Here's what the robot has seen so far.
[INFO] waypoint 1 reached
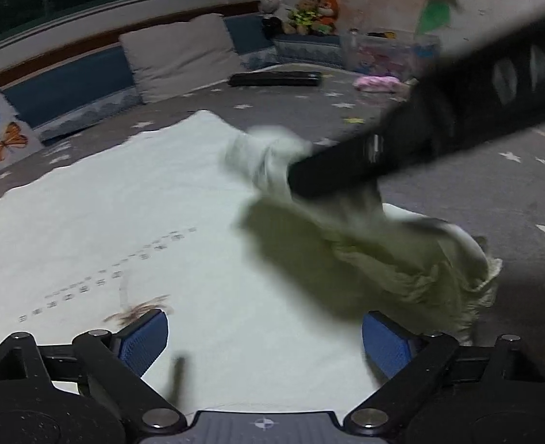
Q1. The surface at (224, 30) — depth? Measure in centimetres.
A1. 179.6 centimeters

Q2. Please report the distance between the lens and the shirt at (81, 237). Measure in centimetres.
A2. 27.0 centimeters

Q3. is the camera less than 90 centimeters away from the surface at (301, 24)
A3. no

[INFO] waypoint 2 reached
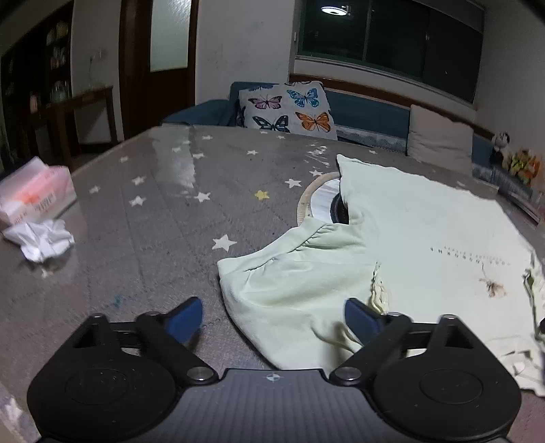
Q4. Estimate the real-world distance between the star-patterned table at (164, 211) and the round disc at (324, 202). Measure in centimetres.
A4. 20.8 centimeters

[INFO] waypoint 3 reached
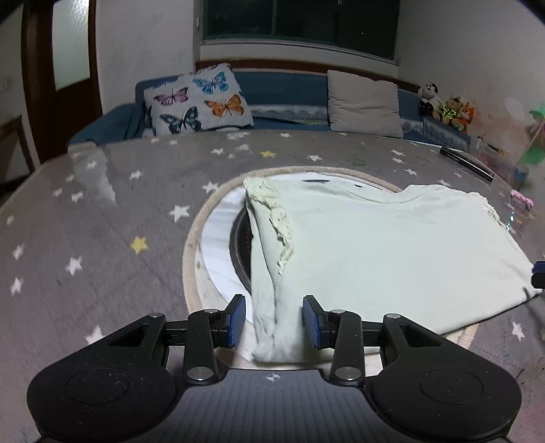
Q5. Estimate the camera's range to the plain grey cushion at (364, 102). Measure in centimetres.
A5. 155.6 centimeters

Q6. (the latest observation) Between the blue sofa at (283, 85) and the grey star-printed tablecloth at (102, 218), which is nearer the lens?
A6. the grey star-printed tablecloth

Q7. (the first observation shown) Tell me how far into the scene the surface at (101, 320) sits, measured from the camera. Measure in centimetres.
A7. 19.6 centimeters

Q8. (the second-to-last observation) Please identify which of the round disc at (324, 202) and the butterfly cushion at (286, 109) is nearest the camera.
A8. the round disc

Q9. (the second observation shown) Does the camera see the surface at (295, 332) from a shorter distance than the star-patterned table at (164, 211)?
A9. yes

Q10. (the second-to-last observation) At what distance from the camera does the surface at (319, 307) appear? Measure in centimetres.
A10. 18.6 centimeters

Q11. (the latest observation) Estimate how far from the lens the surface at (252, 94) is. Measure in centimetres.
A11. 155.3 centimeters

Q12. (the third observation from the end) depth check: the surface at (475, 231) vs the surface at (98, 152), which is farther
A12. the surface at (98, 152)

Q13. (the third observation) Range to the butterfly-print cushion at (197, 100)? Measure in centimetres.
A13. 130.2 centimeters

